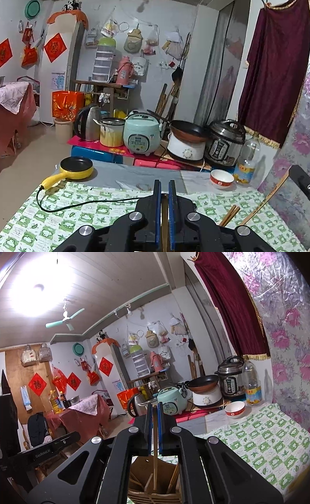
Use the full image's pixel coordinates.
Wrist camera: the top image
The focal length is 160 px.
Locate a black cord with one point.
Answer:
[80, 204]

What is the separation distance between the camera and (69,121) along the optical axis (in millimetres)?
1743

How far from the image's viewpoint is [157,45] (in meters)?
2.169

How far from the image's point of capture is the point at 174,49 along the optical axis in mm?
2172

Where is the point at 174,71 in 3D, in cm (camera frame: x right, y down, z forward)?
(27.5, -80.6, 227.9)

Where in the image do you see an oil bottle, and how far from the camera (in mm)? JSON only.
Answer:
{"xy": [246, 162], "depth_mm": 703}

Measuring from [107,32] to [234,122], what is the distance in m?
2.163

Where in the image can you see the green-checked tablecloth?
(32, 228)

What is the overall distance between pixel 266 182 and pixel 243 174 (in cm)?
14.7

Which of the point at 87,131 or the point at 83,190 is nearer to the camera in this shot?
the point at 83,190

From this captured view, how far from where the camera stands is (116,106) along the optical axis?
6.989 ft

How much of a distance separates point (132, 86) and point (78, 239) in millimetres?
2043

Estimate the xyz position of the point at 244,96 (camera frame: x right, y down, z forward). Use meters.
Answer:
(0.615, -0.223, 0.980)

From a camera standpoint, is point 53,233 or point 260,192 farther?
point 260,192

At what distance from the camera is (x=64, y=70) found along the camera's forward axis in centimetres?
191.6

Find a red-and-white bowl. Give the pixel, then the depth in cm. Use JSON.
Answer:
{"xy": [222, 179], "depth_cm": 67.5}

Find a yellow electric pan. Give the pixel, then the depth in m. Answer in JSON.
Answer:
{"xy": [77, 170], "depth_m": 0.580}

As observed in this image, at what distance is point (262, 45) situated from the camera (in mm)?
849

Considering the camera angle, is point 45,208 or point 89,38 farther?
point 89,38

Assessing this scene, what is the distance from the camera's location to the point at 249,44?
102.9cm

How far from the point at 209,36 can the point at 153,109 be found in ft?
4.592

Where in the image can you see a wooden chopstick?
[164, 228]

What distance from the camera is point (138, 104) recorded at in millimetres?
2456
